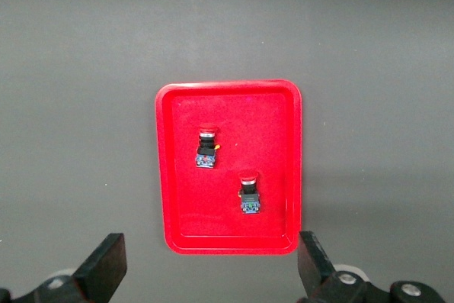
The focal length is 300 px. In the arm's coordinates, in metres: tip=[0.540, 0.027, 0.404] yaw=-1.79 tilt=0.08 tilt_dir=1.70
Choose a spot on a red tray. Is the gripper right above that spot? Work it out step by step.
Red tray: pixel (173, 114)
Spot straight below the gripper: (243, 147)
Gap right in the picture ≈ -0.133 m
Gap up in the picture ≈ 0.067 m
Picture right, in the arm's axes = (cos(yaw), sin(yaw)) = (cos(-1.79), sin(-1.79)) = (-0.217, -0.976)
Picture up, in the arm's axes = (-sin(yaw), cos(yaw)) = (0.976, -0.217)
Move = gap right × picture right + gap up × picture up = -0.133 × (-0.217, -0.976) + 0.067 × (0.976, -0.217) = (0.094, 0.115) m
Goal = tip + move = (0.540, 0.027) + (0.094, 0.115) = (0.634, 0.142) m
Distance to move = √(0.094² + 0.115²) = 0.149 m
Lined up (within 0.02 m)? 0.149 ≥ 0.02, so no
